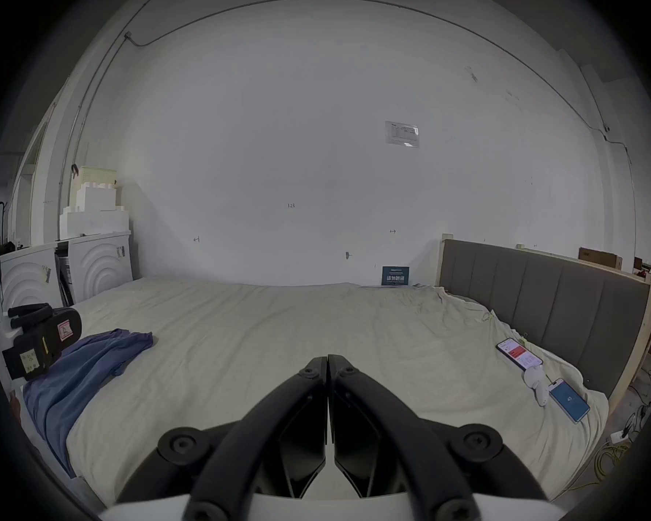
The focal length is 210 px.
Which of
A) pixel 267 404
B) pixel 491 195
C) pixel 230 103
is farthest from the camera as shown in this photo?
pixel 491 195

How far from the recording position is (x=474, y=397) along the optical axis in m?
0.309

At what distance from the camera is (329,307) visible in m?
0.841

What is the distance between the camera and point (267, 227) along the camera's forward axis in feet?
3.925

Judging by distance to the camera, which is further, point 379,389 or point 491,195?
point 491,195

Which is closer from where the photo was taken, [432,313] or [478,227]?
[432,313]

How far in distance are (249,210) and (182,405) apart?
1.088m

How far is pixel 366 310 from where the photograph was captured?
2.691 ft

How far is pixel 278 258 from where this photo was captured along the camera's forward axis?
1224 millimetres

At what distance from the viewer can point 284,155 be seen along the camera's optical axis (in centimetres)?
113.1

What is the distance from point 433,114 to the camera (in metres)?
1.070

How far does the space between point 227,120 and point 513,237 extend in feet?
7.458

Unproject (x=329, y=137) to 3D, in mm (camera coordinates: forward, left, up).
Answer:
(1114, -21, 737)

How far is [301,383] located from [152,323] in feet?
2.613

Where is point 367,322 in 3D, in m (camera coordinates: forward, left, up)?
(0.707, -0.150, -0.219)

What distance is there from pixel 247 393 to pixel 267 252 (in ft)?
3.085

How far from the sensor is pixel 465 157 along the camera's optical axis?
111.7 cm

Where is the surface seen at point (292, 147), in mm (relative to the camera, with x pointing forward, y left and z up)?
(1123, 203, 678)

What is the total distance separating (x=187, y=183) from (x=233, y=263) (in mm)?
642

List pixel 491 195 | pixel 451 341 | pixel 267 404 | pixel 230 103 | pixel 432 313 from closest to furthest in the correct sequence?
pixel 267 404
pixel 451 341
pixel 432 313
pixel 230 103
pixel 491 195

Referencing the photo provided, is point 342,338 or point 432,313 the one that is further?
point 432,313

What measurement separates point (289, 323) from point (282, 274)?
0.578 metres

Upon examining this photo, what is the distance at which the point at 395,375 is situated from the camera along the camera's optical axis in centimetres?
42.7
